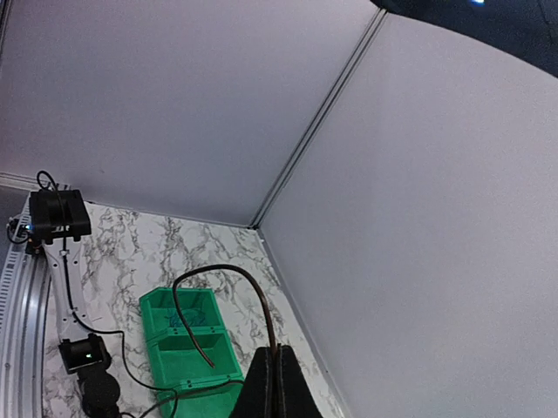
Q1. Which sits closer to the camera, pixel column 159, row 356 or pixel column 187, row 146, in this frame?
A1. pixel column 159, row 356

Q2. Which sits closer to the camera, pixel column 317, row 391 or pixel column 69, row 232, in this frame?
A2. pixel column 69, row 232

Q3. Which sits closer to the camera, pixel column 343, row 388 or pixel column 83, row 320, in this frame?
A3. pixel column 83, row 320

